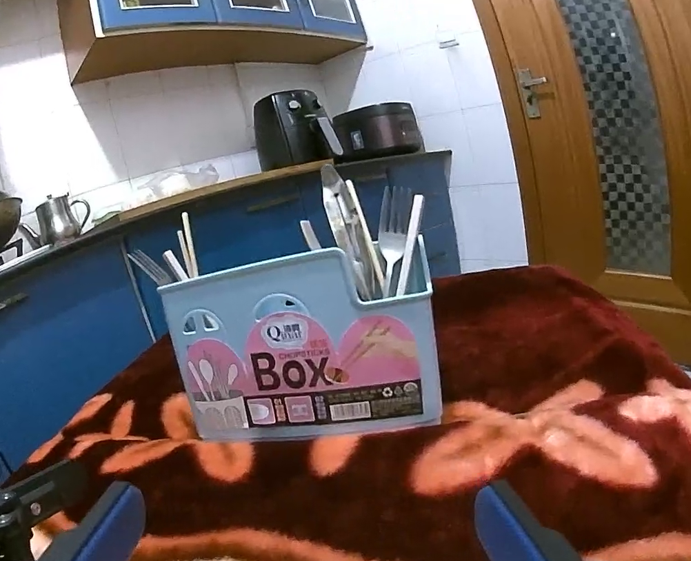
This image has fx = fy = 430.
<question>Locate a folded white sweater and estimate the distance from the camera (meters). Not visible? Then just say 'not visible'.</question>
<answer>not visible</answer>
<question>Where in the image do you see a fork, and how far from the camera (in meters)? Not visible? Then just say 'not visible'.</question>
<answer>(x=396, y=234), 0.307 metres</answer>
